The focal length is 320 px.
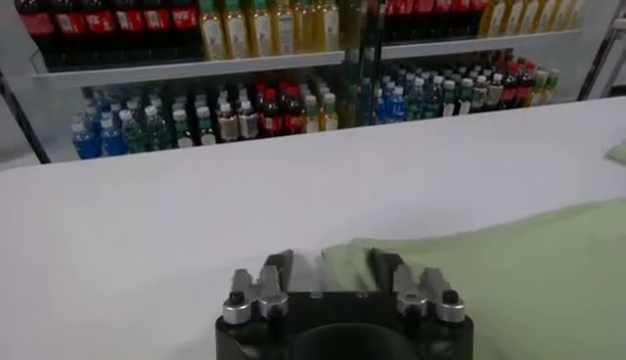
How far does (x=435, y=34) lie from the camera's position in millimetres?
1132

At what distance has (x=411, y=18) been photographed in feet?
3.529

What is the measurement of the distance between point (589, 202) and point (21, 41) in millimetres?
1237

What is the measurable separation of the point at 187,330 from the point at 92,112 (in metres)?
1.117

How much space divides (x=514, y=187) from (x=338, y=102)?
0.936m

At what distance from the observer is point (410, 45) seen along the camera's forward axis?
1.086 metres

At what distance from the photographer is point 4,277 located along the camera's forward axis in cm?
22.7

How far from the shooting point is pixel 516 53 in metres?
1.565

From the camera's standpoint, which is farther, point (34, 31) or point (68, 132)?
point (68, 132)

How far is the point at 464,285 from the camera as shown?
0.224 meters

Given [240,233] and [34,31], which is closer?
[240,233]

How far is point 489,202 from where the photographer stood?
0.297m

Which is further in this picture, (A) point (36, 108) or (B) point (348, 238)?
(A) point (36, 108)

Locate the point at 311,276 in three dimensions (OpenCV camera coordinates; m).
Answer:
(-0.001, 0.065, 0.230)

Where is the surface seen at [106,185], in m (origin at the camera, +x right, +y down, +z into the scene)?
(-0.204, 0.000, 0.315)

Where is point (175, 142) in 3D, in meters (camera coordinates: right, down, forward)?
(-0.464, -0.144, 1.085)

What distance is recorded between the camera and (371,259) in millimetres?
240

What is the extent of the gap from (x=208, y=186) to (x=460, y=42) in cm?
113.9

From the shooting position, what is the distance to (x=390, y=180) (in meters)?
0.325

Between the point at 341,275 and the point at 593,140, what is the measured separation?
14.98 inches

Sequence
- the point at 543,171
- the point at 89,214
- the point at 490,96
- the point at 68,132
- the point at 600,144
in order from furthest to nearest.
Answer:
the point at 490,96 > the point at 68,132 > the point at 600,144 > the point at 543,171 > the point at 89,214

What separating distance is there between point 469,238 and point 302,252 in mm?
135

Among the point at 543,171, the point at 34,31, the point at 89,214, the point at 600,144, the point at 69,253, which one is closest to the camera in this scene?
the point at 69,253
